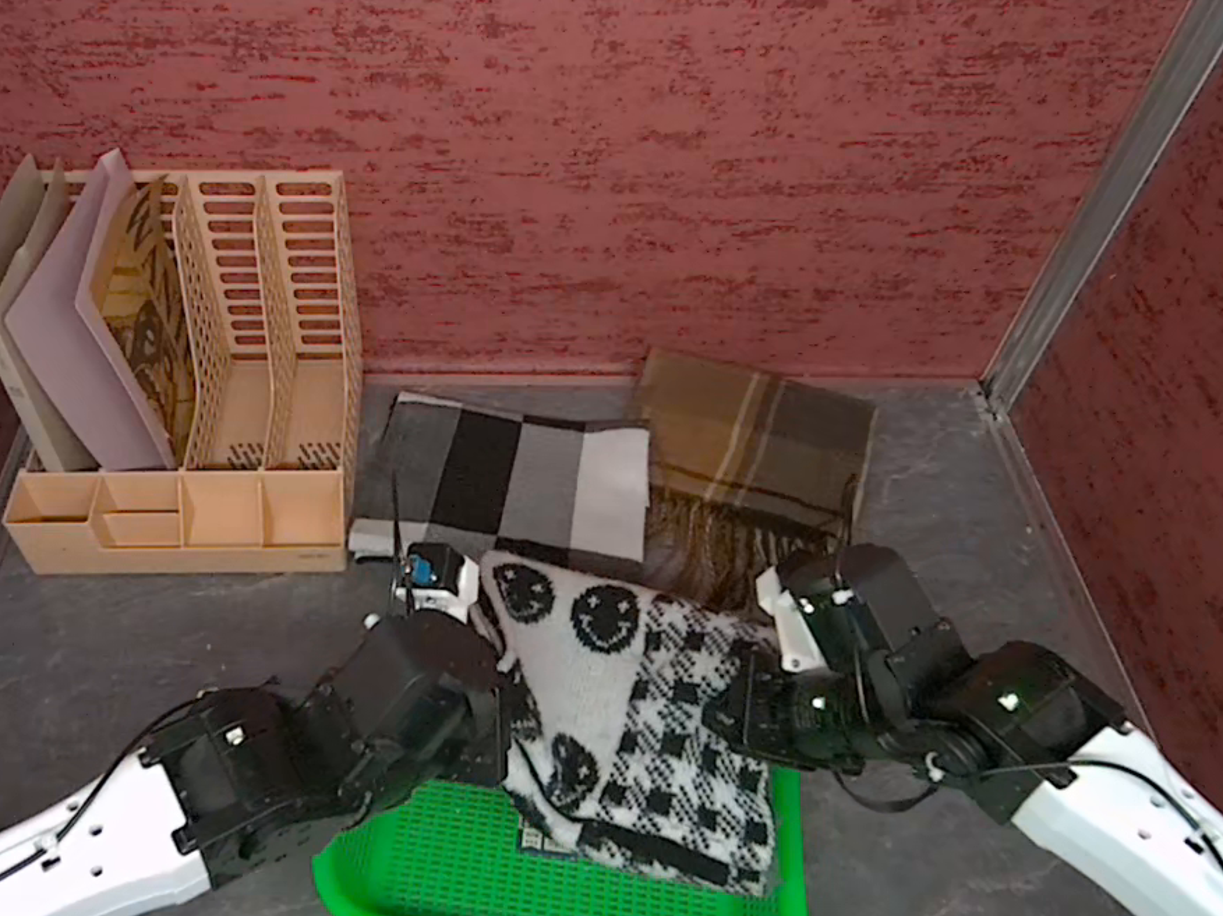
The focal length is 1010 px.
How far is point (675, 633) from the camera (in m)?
0.794
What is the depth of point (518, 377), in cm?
126.5
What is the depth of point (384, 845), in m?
0.874
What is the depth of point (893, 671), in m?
0.558
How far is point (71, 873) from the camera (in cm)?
44.8
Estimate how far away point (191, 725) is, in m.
0.497
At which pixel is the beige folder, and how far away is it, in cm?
(52, 446), 99.3 cm
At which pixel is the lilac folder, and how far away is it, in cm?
(101, 411), 101.2 cm
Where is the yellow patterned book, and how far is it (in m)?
(138, 304), 1.012 m
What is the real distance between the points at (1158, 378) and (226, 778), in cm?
97.7
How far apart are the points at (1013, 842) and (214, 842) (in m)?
0.744
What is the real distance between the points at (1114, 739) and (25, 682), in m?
0.893
